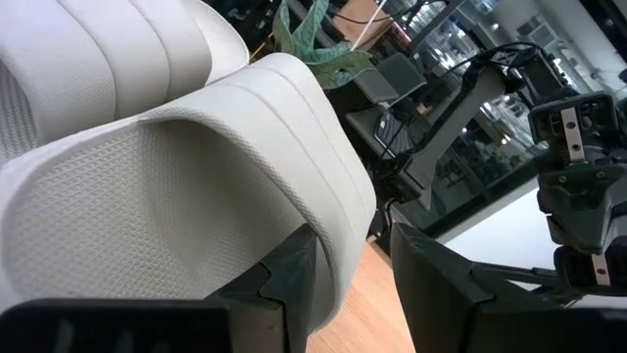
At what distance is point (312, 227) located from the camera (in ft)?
0.33

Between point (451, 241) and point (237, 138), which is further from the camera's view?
point (451, 241)

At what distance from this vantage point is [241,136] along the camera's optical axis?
9.0cm

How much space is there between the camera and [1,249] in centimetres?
7.3

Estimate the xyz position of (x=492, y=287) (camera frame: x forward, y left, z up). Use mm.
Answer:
(61, -34, -21)

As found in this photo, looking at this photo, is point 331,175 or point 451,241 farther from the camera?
point 451,241

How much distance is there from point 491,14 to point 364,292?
388.2 centimetres

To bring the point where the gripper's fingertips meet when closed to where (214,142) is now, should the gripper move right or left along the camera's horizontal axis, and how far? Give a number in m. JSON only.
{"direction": "left", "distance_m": 0.045}

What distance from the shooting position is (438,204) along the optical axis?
3321 millimetres

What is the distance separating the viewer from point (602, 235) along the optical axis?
0.24 meters

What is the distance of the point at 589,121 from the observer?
0.27m

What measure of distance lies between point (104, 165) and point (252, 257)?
6.5 cm

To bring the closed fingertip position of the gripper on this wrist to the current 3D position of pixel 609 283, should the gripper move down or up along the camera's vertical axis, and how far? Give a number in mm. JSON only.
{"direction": "down", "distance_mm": 79}

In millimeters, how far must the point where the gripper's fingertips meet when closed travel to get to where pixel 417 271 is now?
37

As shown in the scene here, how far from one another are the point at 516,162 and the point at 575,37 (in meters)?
1.32

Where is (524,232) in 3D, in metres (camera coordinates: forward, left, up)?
(3.027, -2.003, -0.511)

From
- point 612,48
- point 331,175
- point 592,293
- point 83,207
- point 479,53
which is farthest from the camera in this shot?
point 612,48

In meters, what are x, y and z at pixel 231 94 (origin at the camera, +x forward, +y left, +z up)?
(0.102, 0.027, 0.027)

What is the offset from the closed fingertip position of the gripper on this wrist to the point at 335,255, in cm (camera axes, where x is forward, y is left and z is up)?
(-0.6, 0.4, -0.6)

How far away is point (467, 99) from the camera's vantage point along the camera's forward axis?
1.932ft

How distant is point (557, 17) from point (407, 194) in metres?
3.64

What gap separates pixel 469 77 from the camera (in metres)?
0.59

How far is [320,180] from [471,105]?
580 millimetres

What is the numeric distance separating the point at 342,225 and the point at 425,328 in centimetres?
4.6

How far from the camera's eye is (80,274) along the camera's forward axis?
0.09 m

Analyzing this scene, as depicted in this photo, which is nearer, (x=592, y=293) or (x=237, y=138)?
(x=237, y=138)

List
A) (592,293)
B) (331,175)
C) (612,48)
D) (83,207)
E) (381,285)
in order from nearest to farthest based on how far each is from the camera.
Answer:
(83,207)
(331,175)
(381,285)
(592,293)
(612,48)
